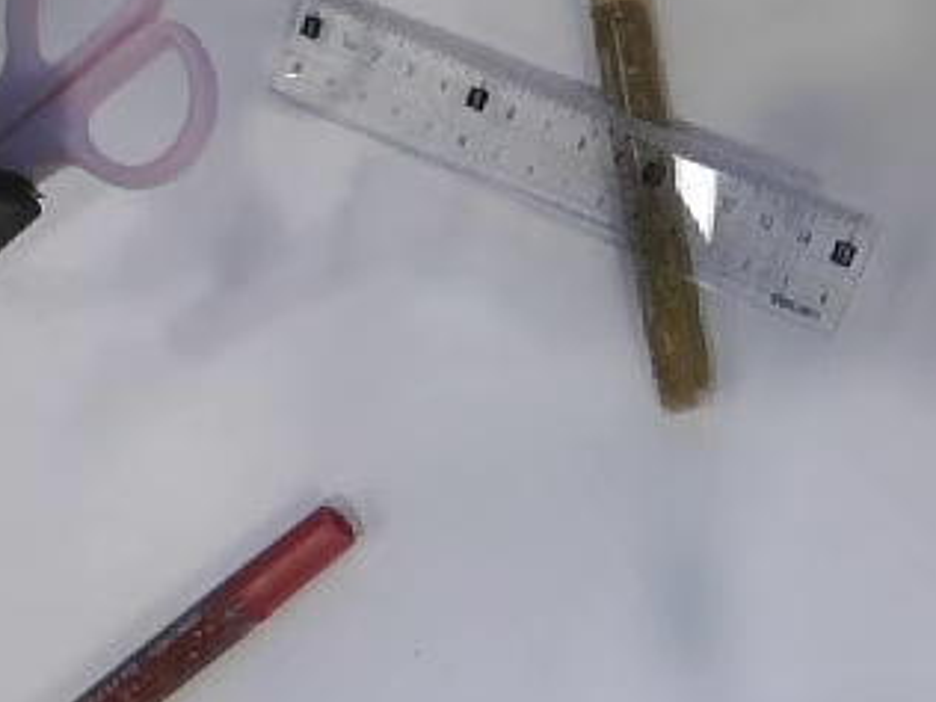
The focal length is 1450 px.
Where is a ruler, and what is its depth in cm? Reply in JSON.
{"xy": [463, 105], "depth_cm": 36.2}
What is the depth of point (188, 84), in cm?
37.5
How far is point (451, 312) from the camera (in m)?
0.364
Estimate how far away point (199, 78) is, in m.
0.375
